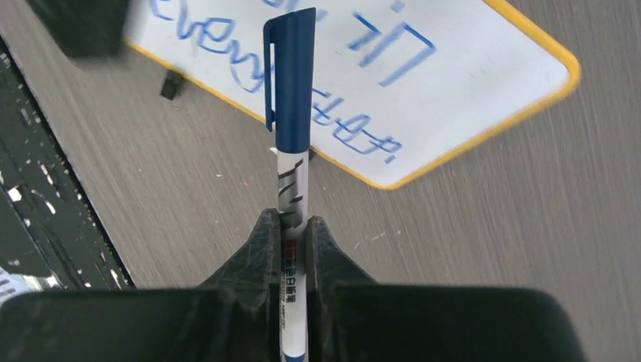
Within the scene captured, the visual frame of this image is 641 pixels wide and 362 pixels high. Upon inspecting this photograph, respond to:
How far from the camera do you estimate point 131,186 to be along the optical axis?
1.227 feet

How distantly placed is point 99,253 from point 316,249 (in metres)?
0.36

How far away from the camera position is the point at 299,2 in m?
0.25

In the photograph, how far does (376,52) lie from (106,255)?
33.3 cm

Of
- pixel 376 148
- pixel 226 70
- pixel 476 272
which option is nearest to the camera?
pixel 226 70

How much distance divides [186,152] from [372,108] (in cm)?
19.3

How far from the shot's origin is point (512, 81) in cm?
24.9

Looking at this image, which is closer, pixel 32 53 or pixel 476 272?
pixel 32 53

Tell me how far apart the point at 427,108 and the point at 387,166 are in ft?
0.28

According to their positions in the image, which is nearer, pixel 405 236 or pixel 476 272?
pixel 405 236

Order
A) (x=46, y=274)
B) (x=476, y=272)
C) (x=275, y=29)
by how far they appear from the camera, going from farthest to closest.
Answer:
(x=476, y=272) > (x=46, y=274) > (x=275, y=29)

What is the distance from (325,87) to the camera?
30.3 cm

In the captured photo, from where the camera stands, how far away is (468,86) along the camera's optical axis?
0.861 feet

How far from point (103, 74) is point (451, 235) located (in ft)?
1.35

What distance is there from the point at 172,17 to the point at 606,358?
0.69 meters

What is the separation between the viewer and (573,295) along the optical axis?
0.51 meters

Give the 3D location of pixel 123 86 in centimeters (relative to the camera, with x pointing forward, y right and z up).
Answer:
(35.2, -18.9, 9.1)

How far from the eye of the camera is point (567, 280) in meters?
0.50

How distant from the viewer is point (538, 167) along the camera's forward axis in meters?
0.46

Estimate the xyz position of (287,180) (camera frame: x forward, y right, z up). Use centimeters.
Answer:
(12.2, -1.1, 0.0)

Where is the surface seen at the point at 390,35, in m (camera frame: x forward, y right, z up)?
(0.248, 0.045, 0.095)

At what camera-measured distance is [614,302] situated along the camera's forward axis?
20.64 inches

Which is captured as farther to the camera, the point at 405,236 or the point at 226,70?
the point at 405,236
